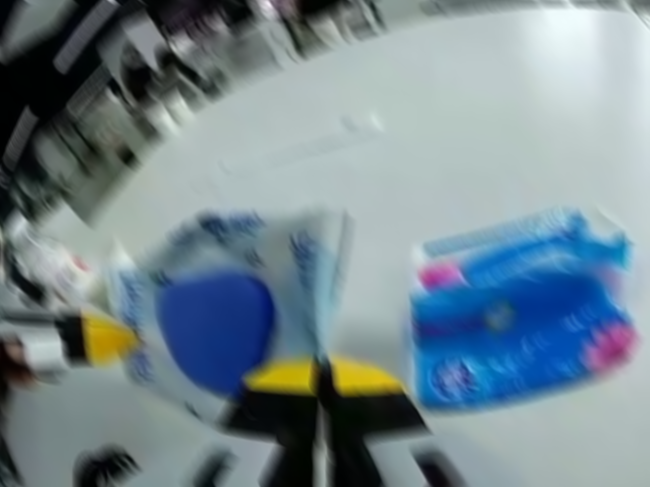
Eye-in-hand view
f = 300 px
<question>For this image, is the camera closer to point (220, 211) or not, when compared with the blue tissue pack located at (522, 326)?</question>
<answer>no</answer>
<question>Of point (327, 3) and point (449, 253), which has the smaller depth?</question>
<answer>point (449, 253)</answer>
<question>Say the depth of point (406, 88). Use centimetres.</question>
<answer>about 38.1 centimeters</answer>
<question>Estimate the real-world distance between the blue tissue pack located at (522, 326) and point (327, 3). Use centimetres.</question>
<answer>about 242.7 centimeters</answer>
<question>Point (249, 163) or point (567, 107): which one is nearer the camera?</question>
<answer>point (567, 107)</answer>
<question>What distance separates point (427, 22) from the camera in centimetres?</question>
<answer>about 62.4 centimeters</answer>
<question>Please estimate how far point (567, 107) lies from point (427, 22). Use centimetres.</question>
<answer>about 59.7 centimeters</answer>
